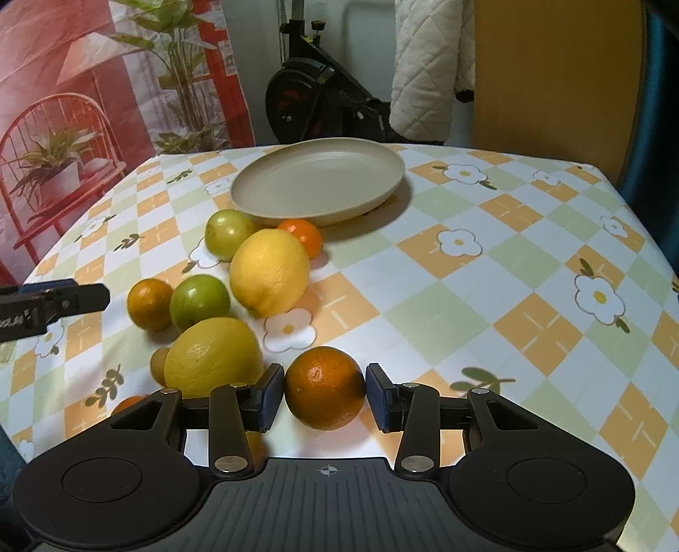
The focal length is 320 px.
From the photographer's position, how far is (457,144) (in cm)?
109.5

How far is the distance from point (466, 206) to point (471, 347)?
172 mm

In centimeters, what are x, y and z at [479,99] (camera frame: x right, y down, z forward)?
(28.8, -37.2, 46.0)

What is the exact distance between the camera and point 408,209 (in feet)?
0.99

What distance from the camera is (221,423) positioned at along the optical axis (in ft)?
0.24

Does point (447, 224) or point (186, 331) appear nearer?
point (186, 331)

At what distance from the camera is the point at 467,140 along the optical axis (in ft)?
3.51

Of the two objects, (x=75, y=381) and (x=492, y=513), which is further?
(x=75, y=381)

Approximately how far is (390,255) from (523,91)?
45.1 centimetres

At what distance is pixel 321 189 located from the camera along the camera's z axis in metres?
0.34

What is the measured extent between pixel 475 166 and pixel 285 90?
3.663 ft

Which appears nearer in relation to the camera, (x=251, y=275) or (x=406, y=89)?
(x=251, y=275)

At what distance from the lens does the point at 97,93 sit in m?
0.61

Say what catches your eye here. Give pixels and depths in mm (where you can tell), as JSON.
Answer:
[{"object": "empty beige plate", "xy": [382, 187]}, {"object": "tabletop", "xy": [467, 297], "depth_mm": 219}, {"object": "big yellow lemon", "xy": [270, 272], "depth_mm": 202}]

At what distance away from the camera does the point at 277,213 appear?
32.1cm

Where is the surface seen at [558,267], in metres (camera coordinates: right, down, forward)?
(0.204, -0.026, 0.223)

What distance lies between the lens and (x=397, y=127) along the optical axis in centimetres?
72.7

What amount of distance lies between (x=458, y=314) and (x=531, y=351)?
0.06 meters
